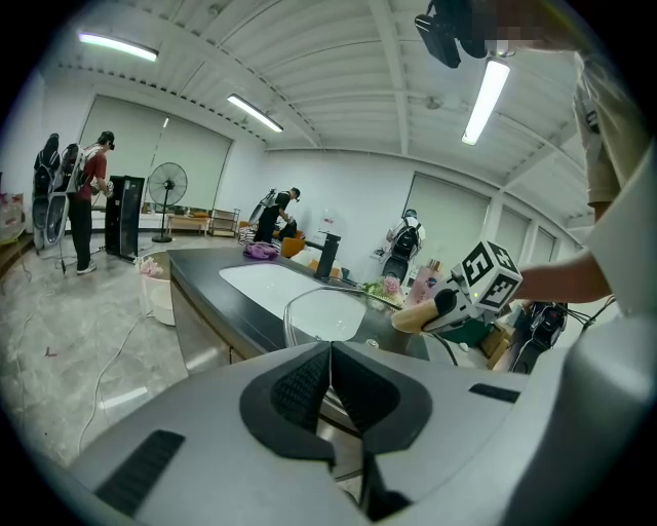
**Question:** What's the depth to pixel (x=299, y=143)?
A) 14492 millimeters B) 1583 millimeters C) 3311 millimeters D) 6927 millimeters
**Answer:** C

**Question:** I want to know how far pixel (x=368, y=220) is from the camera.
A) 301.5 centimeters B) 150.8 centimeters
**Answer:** A

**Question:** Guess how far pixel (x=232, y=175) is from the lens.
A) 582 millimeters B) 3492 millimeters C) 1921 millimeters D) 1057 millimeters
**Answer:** B

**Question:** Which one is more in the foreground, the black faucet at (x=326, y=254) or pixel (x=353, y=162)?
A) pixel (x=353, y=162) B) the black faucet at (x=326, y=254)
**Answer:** B

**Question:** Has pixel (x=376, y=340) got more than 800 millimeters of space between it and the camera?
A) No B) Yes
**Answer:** A

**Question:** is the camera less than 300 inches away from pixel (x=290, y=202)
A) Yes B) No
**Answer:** A

